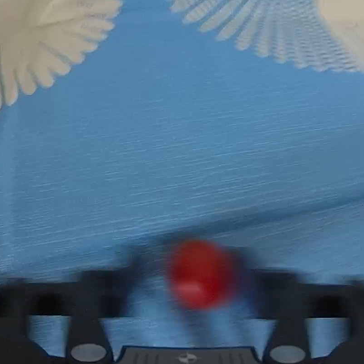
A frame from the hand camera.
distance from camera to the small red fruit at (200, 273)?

around 131 mm

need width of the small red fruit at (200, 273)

around 30 mm

